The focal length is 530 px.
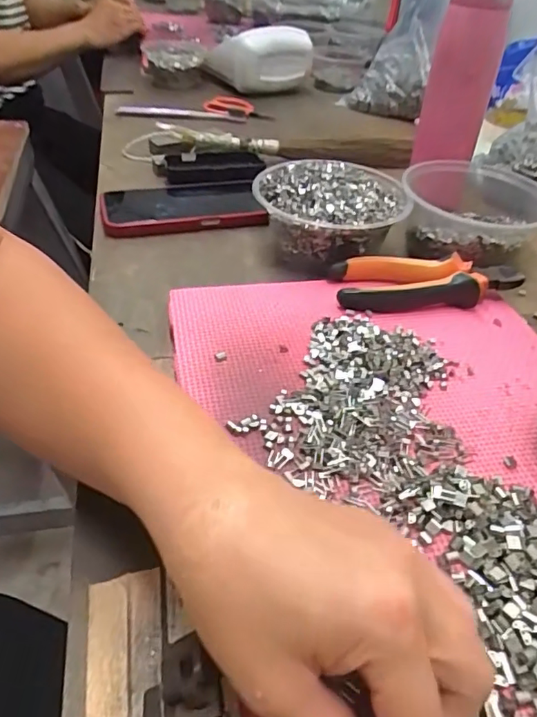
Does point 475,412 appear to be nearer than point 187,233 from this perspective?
Yes

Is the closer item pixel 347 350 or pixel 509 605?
pixel 509 605

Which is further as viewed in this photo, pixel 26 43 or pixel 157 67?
pixel 26 43

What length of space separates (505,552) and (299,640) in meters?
0.138

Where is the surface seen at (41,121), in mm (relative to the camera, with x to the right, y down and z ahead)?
(-442, -461, 1030)

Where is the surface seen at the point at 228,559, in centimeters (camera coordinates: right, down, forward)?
(-1.3, 6.4, 16.9)

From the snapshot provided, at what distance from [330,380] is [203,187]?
31.8cm

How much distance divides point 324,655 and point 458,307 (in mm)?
318

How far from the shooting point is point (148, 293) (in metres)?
0.435

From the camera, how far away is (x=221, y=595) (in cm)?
16.7

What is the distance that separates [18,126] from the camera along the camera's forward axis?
2.574 ft

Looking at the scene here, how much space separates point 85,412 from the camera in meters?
0.226

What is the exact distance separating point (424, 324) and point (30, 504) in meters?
0.742

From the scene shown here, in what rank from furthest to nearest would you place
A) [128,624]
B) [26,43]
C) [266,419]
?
[26,43]
[266,419]
[128,624]

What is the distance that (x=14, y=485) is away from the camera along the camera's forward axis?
3.426 feet

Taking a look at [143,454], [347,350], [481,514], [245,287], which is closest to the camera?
[143,454]

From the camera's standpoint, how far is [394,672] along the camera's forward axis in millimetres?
156

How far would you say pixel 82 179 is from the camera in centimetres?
107.5

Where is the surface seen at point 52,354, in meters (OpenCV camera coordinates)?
(-0.098, -0.002, 0.240)

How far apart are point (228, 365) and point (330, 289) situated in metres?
0.122

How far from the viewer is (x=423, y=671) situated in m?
0.158

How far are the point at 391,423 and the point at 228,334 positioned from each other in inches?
5.06

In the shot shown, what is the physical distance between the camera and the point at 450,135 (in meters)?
0.522
